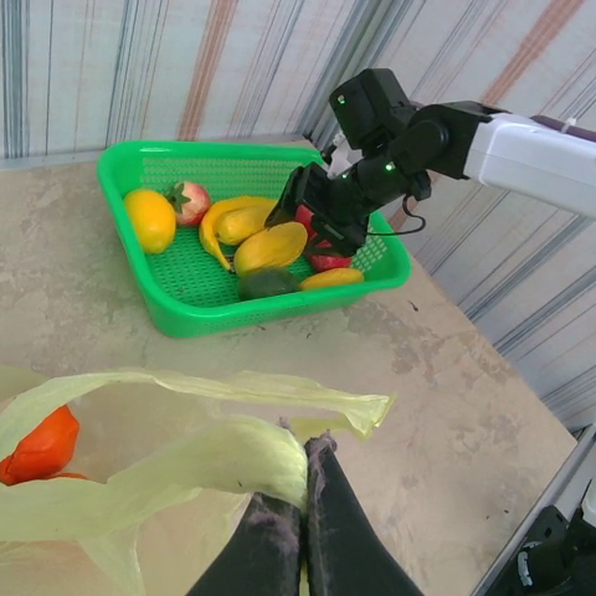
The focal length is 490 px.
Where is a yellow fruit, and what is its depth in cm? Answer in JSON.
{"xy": [152, 214], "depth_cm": 57.1}
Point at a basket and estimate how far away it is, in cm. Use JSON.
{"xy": [201, 288], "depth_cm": 60.5}
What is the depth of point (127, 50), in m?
0.626
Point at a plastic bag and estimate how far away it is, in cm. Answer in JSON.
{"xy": [152, 428], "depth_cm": 45.5}
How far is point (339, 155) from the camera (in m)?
0.583
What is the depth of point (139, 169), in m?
0.595
